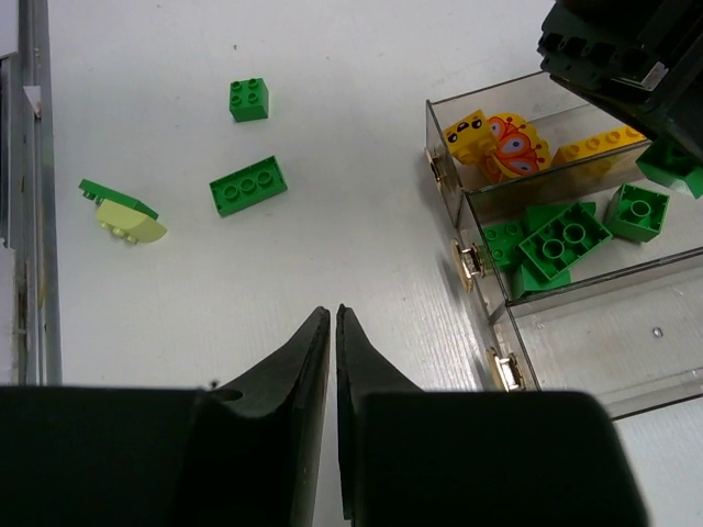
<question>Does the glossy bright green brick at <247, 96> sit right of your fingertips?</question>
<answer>no</answer>
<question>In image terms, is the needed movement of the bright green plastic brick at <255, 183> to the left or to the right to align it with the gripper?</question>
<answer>right</answer>
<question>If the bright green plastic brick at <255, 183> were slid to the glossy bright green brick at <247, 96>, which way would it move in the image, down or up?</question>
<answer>up</answer>
